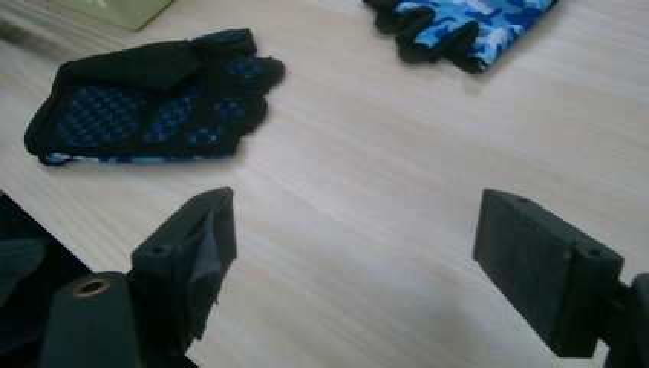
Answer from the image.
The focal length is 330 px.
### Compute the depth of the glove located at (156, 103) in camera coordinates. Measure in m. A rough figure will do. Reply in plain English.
Along the camera's viewing axis, the glove located at (156, 103) is 0.17 m out.

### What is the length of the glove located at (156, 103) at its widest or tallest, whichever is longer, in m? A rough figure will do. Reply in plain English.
The span of the glove located at (156, 103) along its longest direction is 0.12 m.

